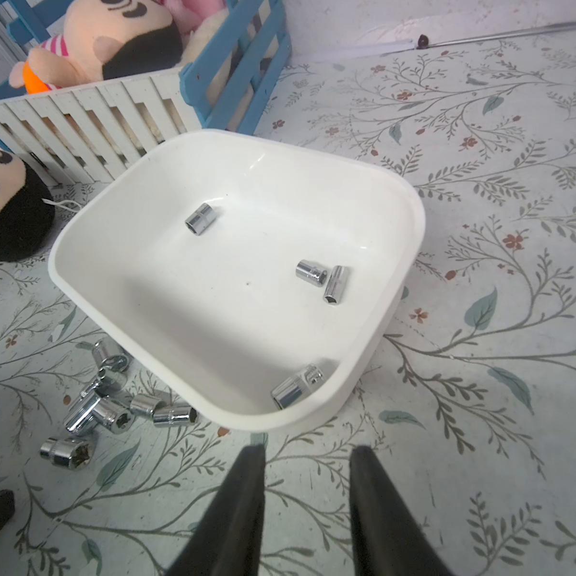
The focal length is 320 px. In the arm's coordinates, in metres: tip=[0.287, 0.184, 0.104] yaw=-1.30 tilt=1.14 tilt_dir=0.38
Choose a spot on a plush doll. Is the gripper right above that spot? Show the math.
Plush doll: pixel (122, 37)
Going straight down, the gripper lands at: (347, 503)
Offset right in the picture ≈ -0.177 m
Offset up in the picture ≈ 0.346 m
Picture right, in the arm's axes = (cos(yaw), sin(yaw)) = (cos(-1.30), sin(-1.30)) = (0.267, -0.964)
Picture up, in the arm's axes = (-sin(yaw), cos(yaw)) = (0.964, 0.267)
Move = offset right × picture right + offset up × picture up = -0.177 × (0.267, -0.964) + 0.346 × (0.964, 0.267) = (0.286, 0.263) m
Target = tip + move = (0.287, 0.184) + (0.286, 0.263) = (0.573, 0.447) m
Distance to move = √(0.286² + 0.263²) = 0.389 m
Lined up (within 0.02 m)? 0.389 ≥ 0.02, so no
